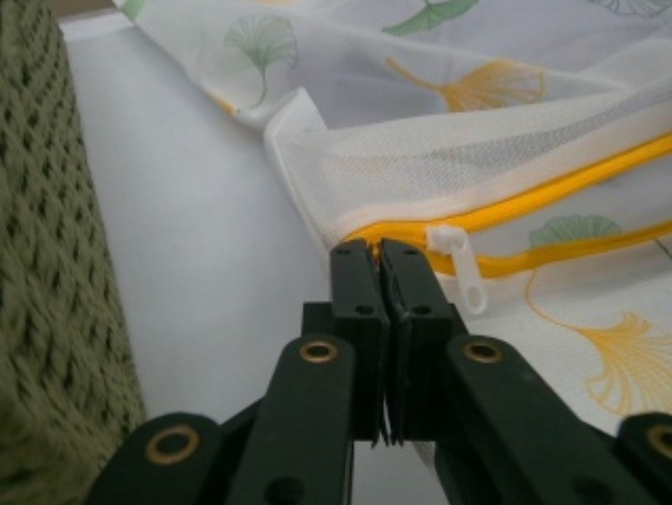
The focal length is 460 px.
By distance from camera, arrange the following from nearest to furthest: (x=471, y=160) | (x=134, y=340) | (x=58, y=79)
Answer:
1. (x=471, y=160)
2. (x=134, y=340)
3. (x=58, y=79)

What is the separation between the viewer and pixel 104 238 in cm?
19.7

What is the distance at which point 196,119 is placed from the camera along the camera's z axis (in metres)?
0.268

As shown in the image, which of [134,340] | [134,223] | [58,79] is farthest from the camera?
[58,79]

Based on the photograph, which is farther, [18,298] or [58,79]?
[58,79]

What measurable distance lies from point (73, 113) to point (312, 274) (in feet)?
0.576

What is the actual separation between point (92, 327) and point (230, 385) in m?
0.048

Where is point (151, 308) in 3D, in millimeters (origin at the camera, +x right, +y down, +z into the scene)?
(-72, 22, 178)

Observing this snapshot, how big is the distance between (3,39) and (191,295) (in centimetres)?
12.0

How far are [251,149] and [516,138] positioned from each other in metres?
0.163

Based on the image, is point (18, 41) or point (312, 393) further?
point (18, 41)

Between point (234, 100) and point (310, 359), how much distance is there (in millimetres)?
218

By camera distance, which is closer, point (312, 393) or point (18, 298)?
point (312, 393)

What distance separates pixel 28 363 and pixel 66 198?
94mm

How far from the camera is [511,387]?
0.062m

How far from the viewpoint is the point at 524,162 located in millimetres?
113

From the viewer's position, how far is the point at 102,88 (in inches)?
11.76

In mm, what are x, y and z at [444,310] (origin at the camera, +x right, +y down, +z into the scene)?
(18, 10, 76)

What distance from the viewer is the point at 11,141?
12.2 cm

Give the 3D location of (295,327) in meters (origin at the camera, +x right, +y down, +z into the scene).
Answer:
(-0.015, 0.028, 0.169)

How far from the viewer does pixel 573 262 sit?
173 mm

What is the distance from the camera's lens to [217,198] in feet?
0.722

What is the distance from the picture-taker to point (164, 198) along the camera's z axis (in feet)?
0.727
